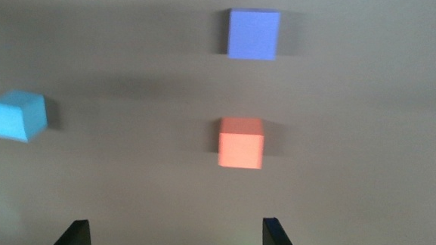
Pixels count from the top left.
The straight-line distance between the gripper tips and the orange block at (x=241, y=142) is 29.0 cm.
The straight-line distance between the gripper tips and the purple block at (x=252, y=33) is 27.6 cm.
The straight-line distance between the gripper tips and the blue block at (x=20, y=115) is 42.0 cm.
